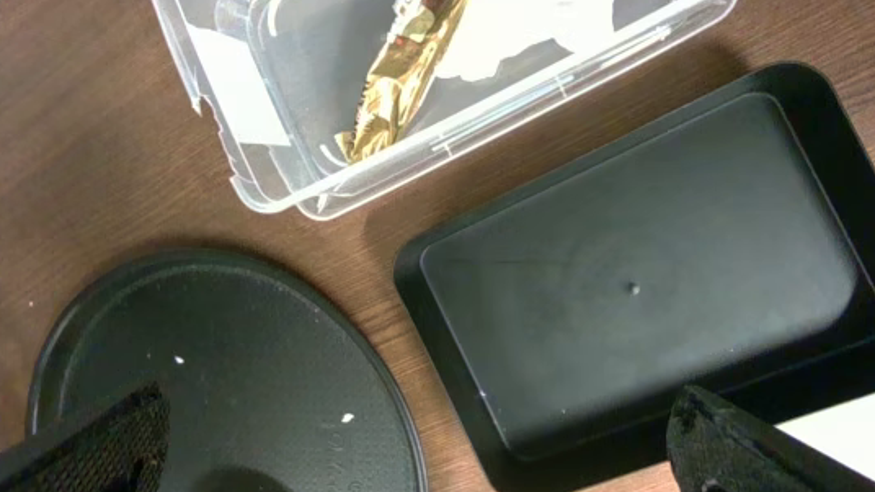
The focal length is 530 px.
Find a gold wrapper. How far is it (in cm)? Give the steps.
Pixel: (399, 80)
Endpoints: (389, 38), (440, 61)
Apparent size = sqrt((440 - 389)^2 + (61 - 38)^2) = 56 px
True size ≈ 3.6 cm
Depth = focal length * true size / apparent size = 530 * 3.6 / 56 = 34.1 cm
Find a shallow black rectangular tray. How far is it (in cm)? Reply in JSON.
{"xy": [701, 260], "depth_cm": 33.4}
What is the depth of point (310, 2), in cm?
38.8
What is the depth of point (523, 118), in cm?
35.4
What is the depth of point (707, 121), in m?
0.33
